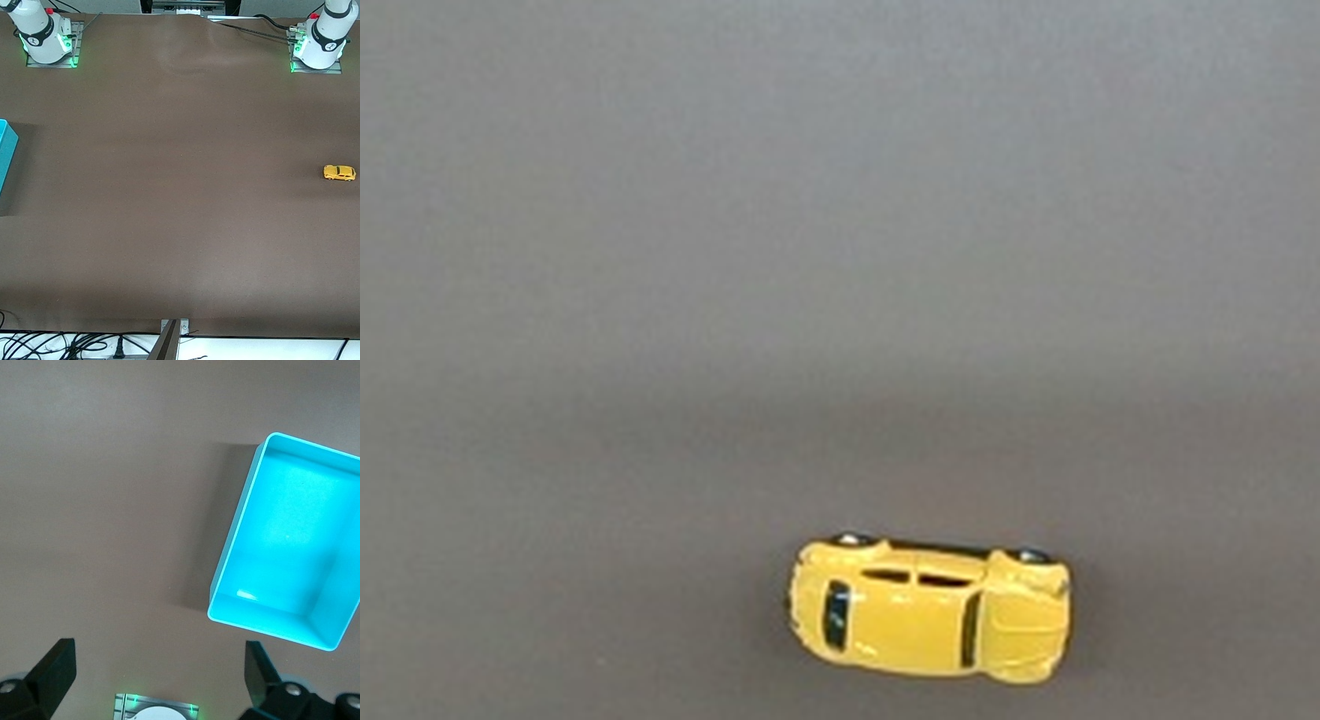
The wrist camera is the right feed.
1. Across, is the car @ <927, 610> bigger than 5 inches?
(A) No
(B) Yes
A
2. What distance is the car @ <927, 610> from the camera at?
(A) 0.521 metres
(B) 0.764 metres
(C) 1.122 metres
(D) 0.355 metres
A
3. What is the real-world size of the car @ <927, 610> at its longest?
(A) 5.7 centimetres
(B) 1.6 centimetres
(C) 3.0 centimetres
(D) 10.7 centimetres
D
